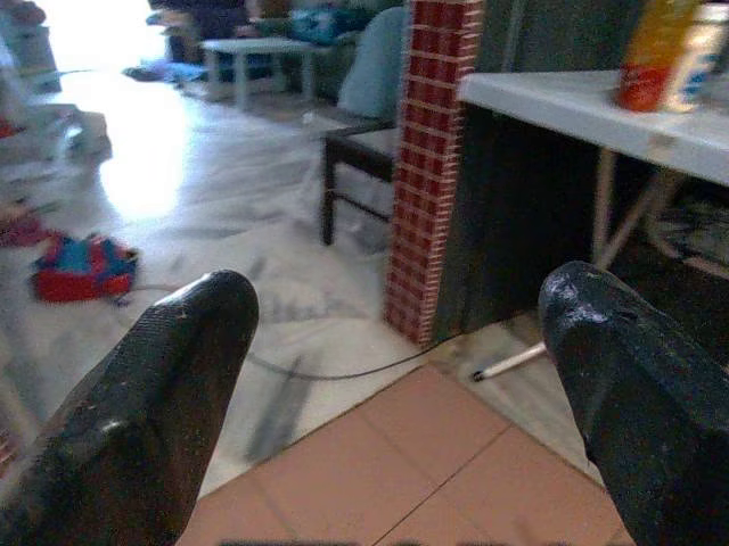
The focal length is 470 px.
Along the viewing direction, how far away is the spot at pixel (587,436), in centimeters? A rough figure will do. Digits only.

8

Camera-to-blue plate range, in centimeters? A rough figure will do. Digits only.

can't see any blue plate

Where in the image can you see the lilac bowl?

not in frame

